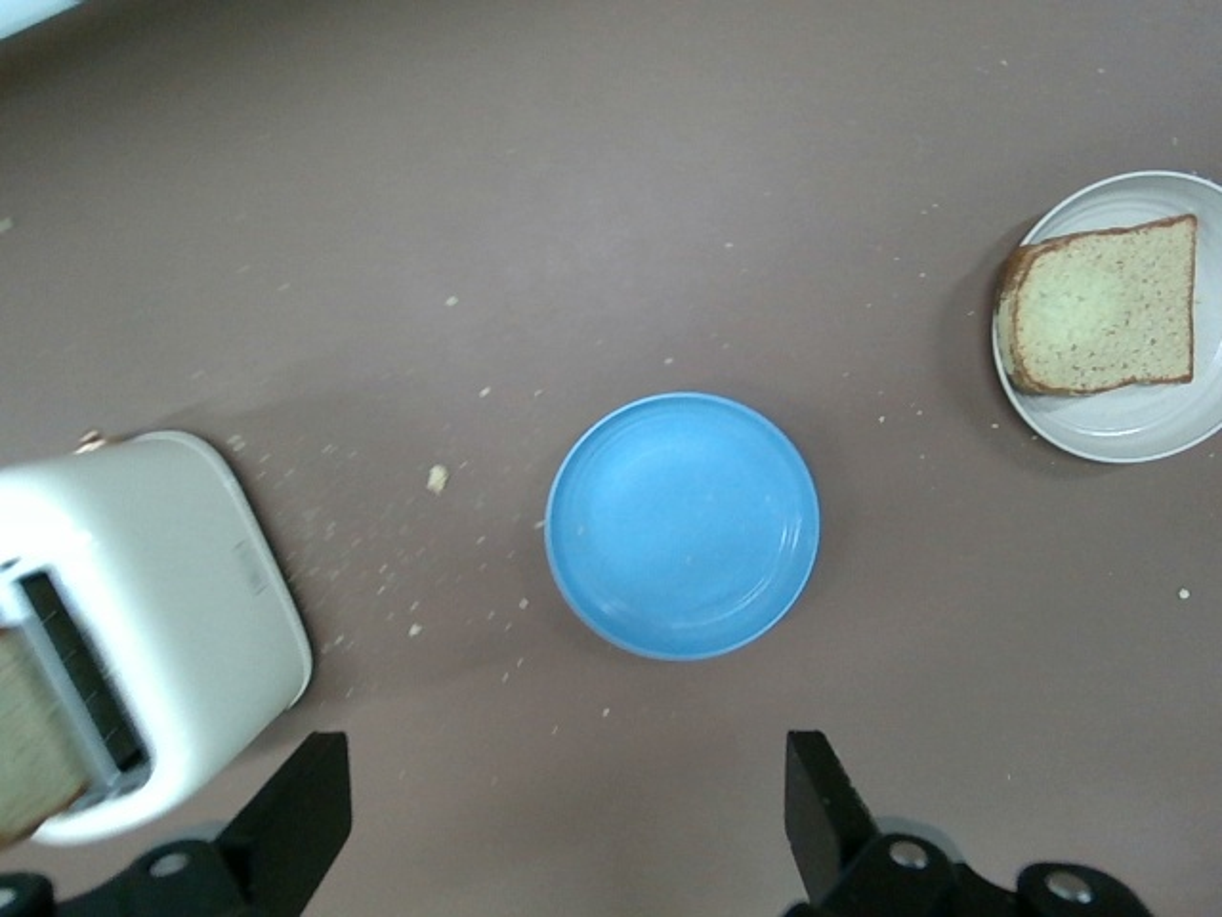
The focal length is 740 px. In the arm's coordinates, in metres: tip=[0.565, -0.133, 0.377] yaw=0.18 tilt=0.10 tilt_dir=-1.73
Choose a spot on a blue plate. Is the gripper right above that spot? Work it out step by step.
Blue plate: pixel (680, 505)
Where the gripper would land: (620, 454)
Gap right in the image ~ 0.044 m
Gap up in the image ~ -0.039 m
Image right, in the arm's axes = (cos(yaw), sin(yaw)) = (cos(0.18), sin(0.18)) = (0.984, 0.179)
Image up, in the arm's axes = (-sin(yaw), cos(yaw)) = (-0.179, 0.984)
Move = gap right * image right + gap up * image up = 0.044 * (0.984, 0.179) + (-0.039) * (-0.179, 0.984) = (0.050, -0.030) m
Goal = tip + move = (0.565, -0.133) + (0.050, -0.030) = (0.615, -0.163) m
Length of the move = sqrt(0.050**2 + (-0.030)**2) = 0.058 m
Lined up (within 0.02 m)? 0.058 >= 0.02, so no
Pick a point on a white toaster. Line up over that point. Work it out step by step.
White toaster: pixel (142, 583)
Where the gripper would land: (620, 454)
Gap right in the image ~ -0.275 m
Gap up in the image ~ -0.048 m
Image right, in the arm's axes = (cos(yaw), sin(yaw)) = (cos(0.18), sin(0.18)) = (0.984, 0.179)
Image up, in the arm's axes = (-sin(yaw), cos(yaw)) = (-0.179, 0.984)
Move = gap right * image right + gap up * image up = -0.275 * (0.984, 0.179) + (-0.048) * (-0.179, 0.984) = (-0.262, -0.096) m
Goal = tip + move = (0.565, -0.133) + (-0.262, -0.096) = (0.303, -0.229) m
Length of the move = sqrt((-0.262)**2 + (-0.096)**2) = 0.279 m
Lined up to begin with (within 0.02 m)? 0.279 >= 0.02, so no
